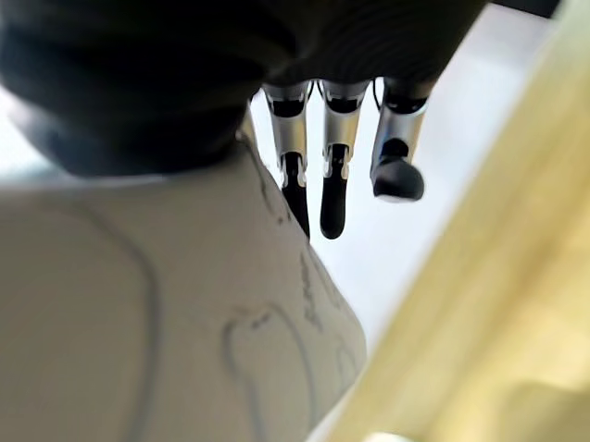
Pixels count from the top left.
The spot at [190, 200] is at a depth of 65 mm.
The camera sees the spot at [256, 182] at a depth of 77 mm.
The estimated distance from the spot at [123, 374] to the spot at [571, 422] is 212 mm.
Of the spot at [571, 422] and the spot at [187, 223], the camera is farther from the spot at [571, 422].
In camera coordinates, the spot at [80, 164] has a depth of 52 mm.
